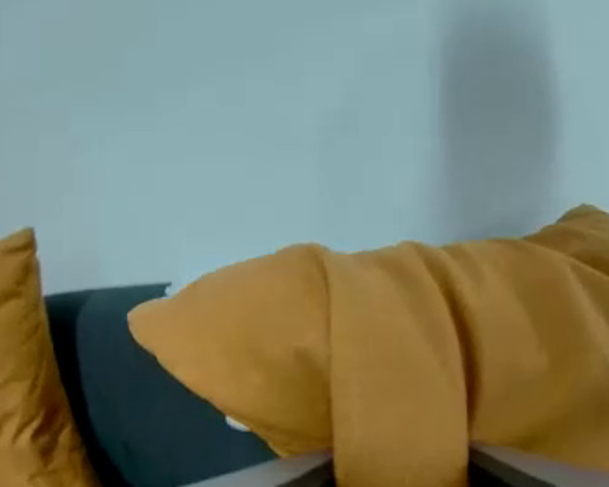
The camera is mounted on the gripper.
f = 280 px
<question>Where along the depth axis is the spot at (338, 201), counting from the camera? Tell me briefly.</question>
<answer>The distance between the lens and the spot at (338, 201) is 35.7 cm.</answer>
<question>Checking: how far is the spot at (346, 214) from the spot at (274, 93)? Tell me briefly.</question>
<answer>A string stretched from the spot at (346, 214) to the spot at (274, 93) would measure 17.2 cm.</answer>
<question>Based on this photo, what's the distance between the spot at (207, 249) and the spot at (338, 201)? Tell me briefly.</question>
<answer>From the spot at (207, 249) to the spot at (338, 201) it is 17.5 cm.</answer>
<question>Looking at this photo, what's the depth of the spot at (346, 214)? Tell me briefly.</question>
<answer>The estimated depth of the spot at (346, 214) from the camera is 35.9 cm.</answer>
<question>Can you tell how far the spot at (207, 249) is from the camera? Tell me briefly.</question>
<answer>The spot at (207, 249) has a depth from the camera of 37.1 cm.</answer>
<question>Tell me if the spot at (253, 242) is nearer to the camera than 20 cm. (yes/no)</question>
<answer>No.</answer>
